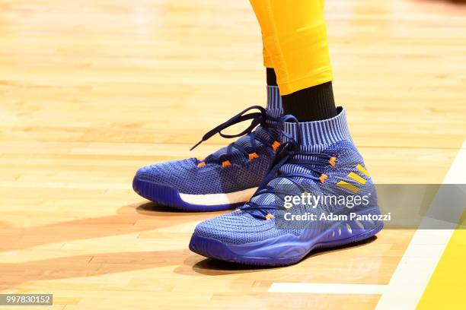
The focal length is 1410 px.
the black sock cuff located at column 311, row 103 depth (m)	2.411
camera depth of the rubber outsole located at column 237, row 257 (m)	2.339
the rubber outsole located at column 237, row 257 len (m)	0.318
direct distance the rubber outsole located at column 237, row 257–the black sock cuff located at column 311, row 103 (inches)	11.7
